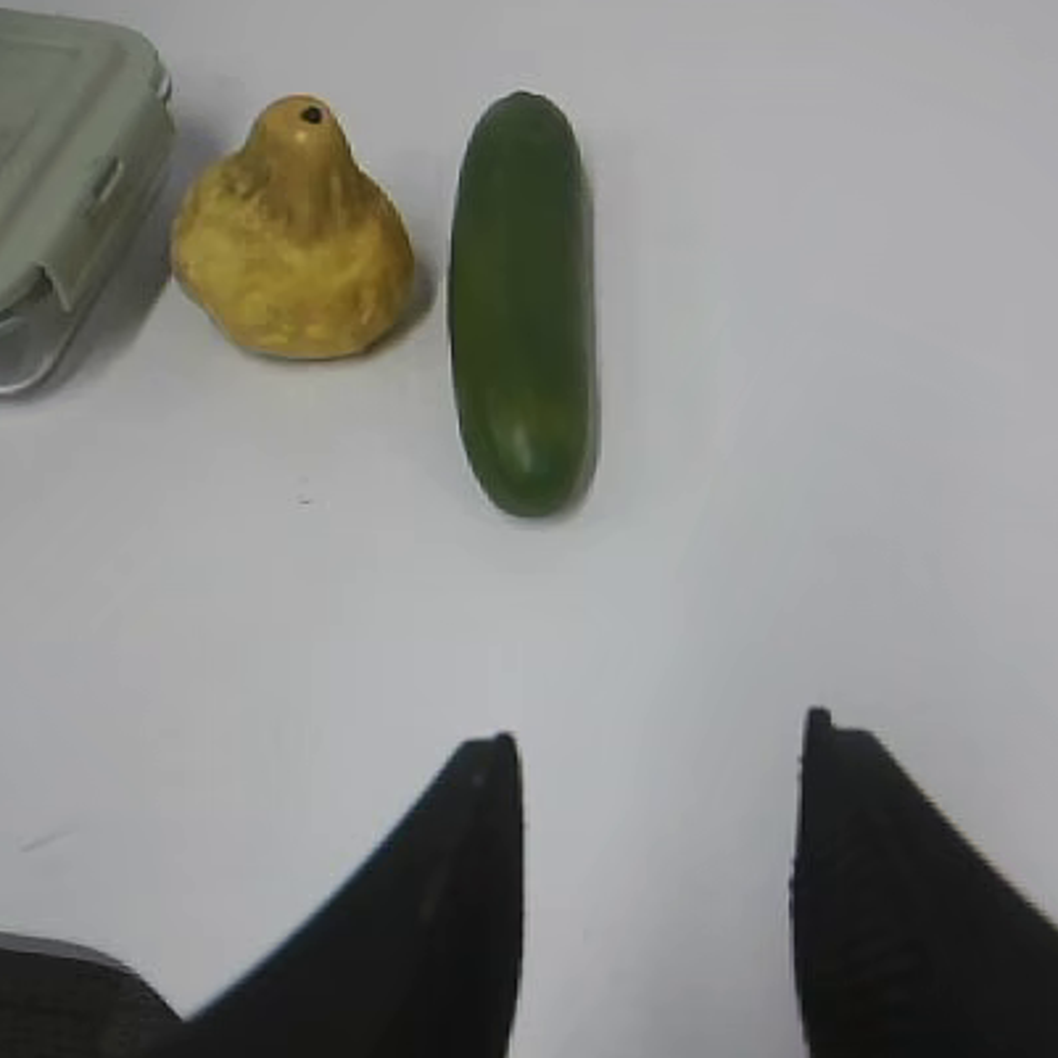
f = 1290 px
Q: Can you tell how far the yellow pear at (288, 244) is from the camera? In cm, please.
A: ~38.9 centimeters
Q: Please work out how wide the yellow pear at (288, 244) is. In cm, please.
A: ~6.4 centimeters
